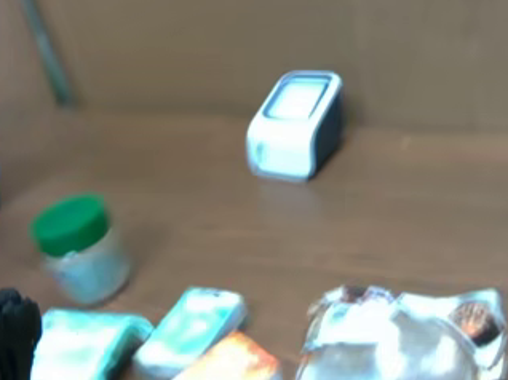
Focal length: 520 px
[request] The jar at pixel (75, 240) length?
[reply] 9.9 cm.
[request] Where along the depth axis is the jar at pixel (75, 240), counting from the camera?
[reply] 44.4 cm, roughly.
